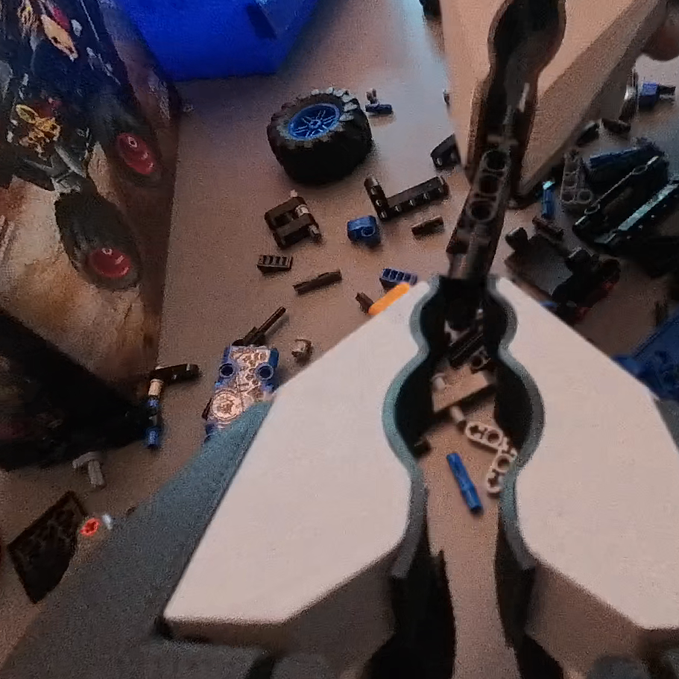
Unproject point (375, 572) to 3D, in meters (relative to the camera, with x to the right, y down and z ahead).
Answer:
(0.005, 0.027, 0.069)

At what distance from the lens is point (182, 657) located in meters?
0.065

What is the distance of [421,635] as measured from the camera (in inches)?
7.52

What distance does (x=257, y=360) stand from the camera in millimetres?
275

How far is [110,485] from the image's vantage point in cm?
28.5

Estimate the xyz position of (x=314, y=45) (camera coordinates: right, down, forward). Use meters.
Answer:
(-0.009, -0.207, 0.444)

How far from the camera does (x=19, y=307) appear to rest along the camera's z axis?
24.4 cm

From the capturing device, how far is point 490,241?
0.133 meters

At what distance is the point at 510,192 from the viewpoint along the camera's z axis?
150 mm

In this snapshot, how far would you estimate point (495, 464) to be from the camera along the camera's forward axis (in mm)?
214

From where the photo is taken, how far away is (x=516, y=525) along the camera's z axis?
0.071 metres
